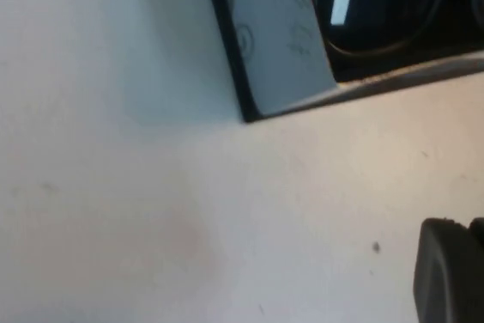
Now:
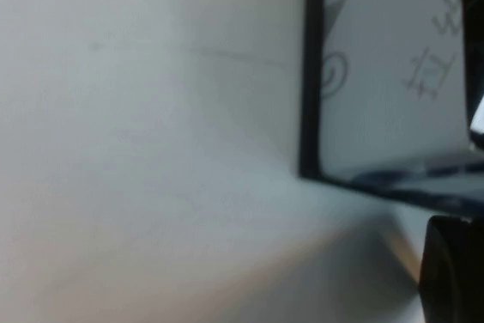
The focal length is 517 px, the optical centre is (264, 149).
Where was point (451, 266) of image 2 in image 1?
on the gripper
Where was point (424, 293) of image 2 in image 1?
on the gripper
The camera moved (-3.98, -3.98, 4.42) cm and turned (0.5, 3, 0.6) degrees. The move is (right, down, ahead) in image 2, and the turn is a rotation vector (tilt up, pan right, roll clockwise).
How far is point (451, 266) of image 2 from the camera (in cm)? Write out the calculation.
Match in image 1: it moves with the camera, so can't triangulate
Depth by eye ≈ 9.0 cm
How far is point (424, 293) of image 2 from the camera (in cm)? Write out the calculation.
Match in image 1: it moves with the camera, so can't triangulate
Depth by eye ≈ 11.0 cm
